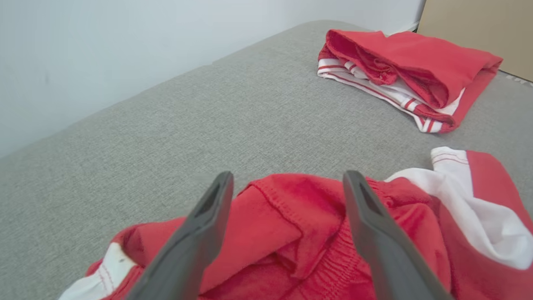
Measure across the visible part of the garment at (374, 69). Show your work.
True span: about 19.6 cm
Edges: (319, 53), (476, 98)
Apparent span = sqrt((476 - 319)^2 + (98 - 53)^2) = 163 px
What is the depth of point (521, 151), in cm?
27.5
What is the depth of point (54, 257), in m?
0.180
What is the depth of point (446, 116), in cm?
26.7
